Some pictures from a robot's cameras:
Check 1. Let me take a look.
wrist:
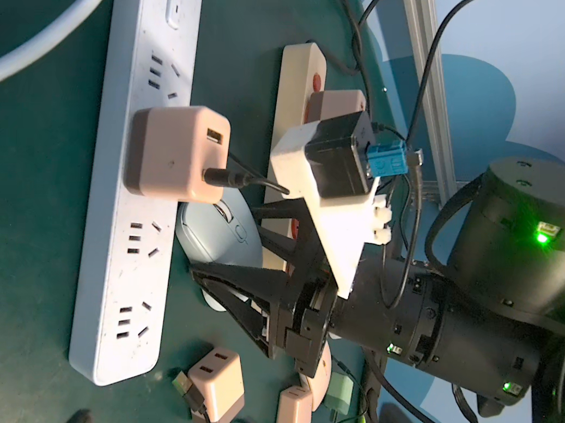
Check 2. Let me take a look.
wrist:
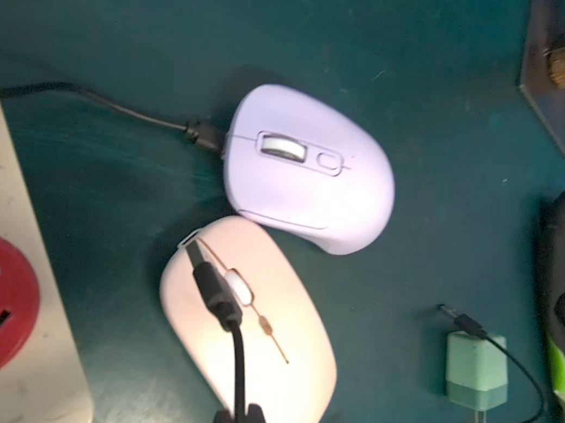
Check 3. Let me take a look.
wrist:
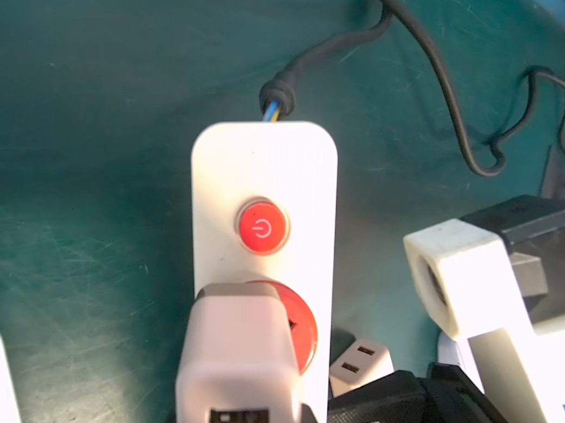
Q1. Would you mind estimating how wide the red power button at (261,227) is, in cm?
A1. 1.5 cm

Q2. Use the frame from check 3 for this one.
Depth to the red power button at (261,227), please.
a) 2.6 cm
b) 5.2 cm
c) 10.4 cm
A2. c

